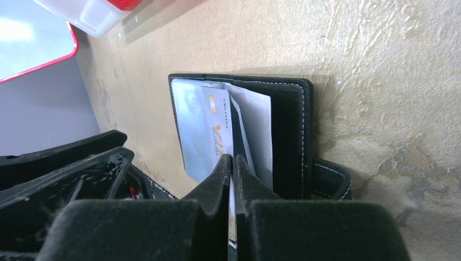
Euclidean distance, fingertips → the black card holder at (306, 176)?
roughly 4.8 centimeters
